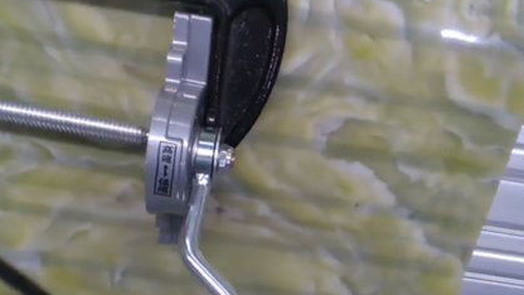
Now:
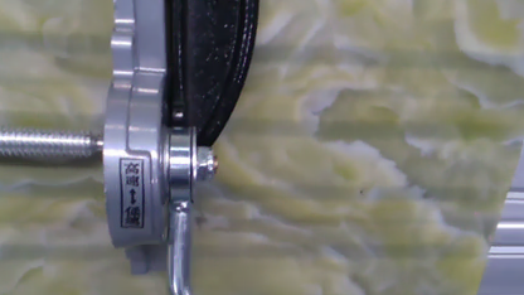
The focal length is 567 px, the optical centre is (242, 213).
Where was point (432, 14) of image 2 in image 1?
[427, 66]
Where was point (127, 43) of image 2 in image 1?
[179, 59]
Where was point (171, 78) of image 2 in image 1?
[209, 90]
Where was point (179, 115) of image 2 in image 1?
[212, 119]
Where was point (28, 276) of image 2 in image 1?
[76, 236]
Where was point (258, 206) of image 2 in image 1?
[269, 205]
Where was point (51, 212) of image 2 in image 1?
[102, 186]
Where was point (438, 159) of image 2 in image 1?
[424, 186]
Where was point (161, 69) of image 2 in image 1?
[202, 82]
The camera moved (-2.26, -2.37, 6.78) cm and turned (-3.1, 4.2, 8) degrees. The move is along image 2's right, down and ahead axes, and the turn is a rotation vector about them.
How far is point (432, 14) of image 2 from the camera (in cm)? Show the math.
Match in image 1: (427, 66)
Lens distortion: small
With the camera's turn undone = (427, 66) rotated by (3.1, -4.2, -8) degrees = (361, 15)
Disparity in x = 361 − 432 = -71 px
Pixels from centre = 361 − 242 = 119 px
Depth = (focal length × move right − pixels from centre × move ahead) / disparity = (567 × (-2.26) − 119 × 6.78) / (-71) = (-1281.42 − 806.82) / (-71) = -2088.24 / (-71) = 29.4 cm
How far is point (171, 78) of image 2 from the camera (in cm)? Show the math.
Match in image 1: (209, 90)
Lens distortion: small
With the camera's turn undone = (209, 90) rotated by (3.1, -4.2, -8) degrees = (147, 65)
Disparity in x = 147 − 171 = -24 px
Pixels from centre = 147 − 242 = -95 px
Depth = (focal length × move right − pixels from centre × move ahead) / disparity = (567 × (-2.26) − (-95) × 6.78) / (-24) = (-1281.42 − (-644.1)) / (-24) = -637.32 / (-24) = 26.6 cm
